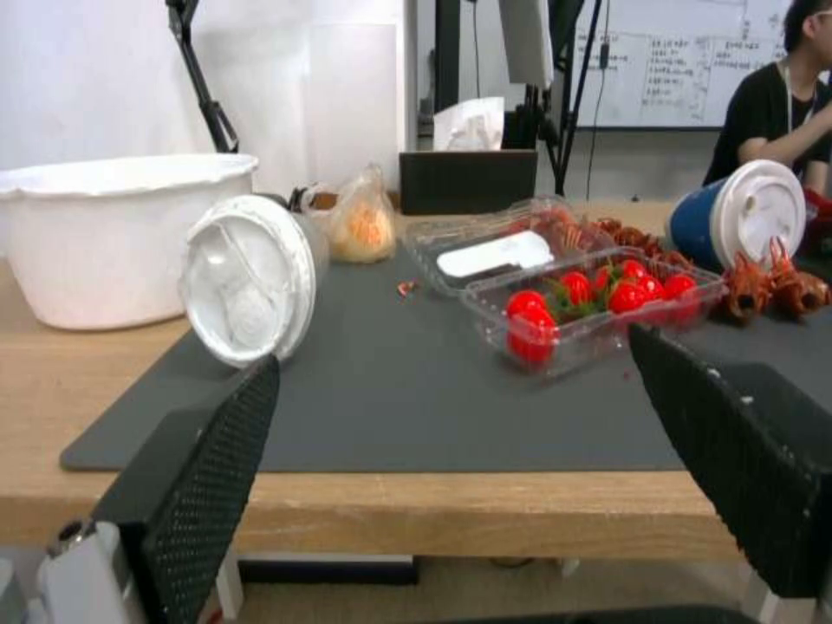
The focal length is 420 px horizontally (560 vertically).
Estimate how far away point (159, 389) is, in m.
0.283
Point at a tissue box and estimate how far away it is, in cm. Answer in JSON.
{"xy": [443, 183], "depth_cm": 70.5}
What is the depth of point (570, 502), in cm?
19.5
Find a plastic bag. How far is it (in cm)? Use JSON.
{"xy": [360, 228], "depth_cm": 47.9}
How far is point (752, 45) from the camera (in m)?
2.310
